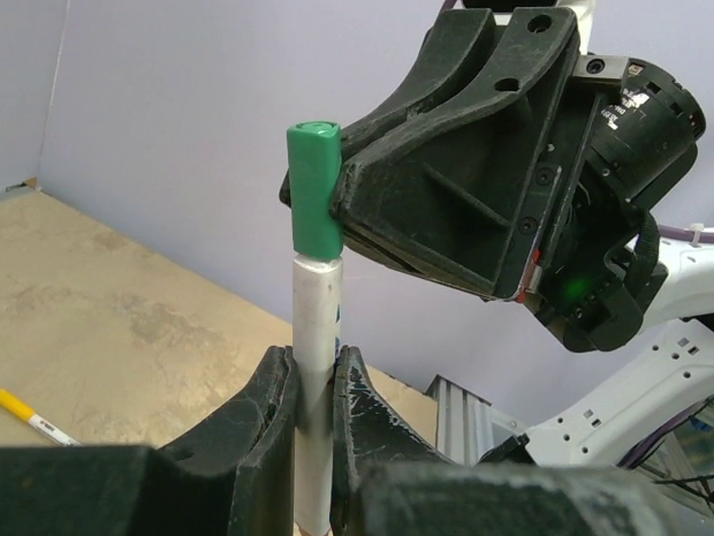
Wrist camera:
**Question:** distance camera the point at column 644, row 300
A) 29.9 centimetres B) 104.6 centimetres C) 55.9 centimetres
**Answer:** A

**Question:** Depth ordering question: the point at column 616, row 274 in front of the point at column 452, row 203 relative to the camera?
A) No B) Yes
**Answer:** A

**Question:** What distance separates the point at column 32, row 76 from the camera?
A) 24.6 centimetres B) 69.6 centimetres C) 117.2 centimetres D) 41.4 centimetres
**Answer:** B

**Question:** The point at column 610, row 436 vs the point at column 363, row 435: is the first one nearer the camera?
A) Yes B) No
**Answer:** B

**Question:** distance camera the point at column 372, row 199
A) 4.0 centimetres B) 11.7 centimetres C) 20.2 centimetres D) 6.8 centimetres
**Answer:** B

